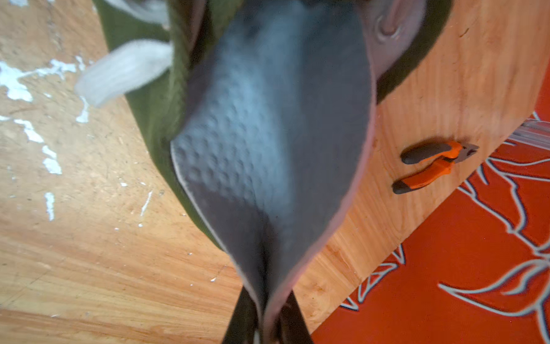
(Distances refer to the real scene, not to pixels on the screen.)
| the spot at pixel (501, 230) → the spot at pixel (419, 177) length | 10.0 inches |
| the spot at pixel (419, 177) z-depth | 12.2 inches |
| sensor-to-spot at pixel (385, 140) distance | 9.7 inches |
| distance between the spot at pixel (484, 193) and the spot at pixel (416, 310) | 10.5 inches |
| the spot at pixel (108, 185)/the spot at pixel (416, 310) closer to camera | the spot at pixel (108, 185) |
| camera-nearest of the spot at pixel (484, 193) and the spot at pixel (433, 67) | the spot at pixel (433, 67) |
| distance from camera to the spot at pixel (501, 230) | 16.0 inches |
